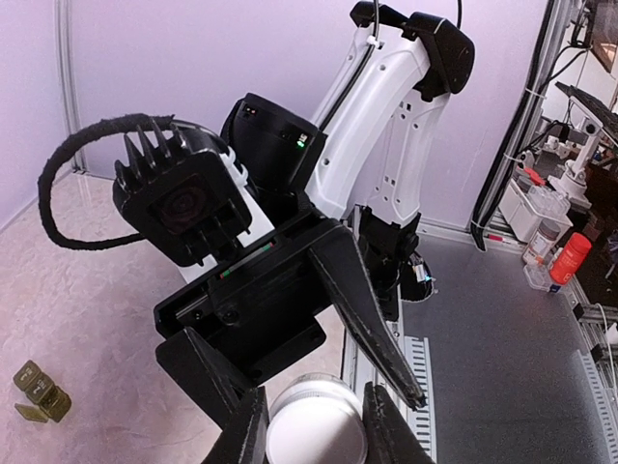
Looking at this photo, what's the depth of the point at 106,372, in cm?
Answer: 36.3 centimeters
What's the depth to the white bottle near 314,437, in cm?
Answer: 7.9 centimeters
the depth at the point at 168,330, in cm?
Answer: 14.7 centimeters
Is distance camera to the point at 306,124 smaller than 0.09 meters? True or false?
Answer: false
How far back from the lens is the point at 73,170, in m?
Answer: 0.747 meters
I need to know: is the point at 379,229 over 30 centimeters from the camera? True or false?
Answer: true
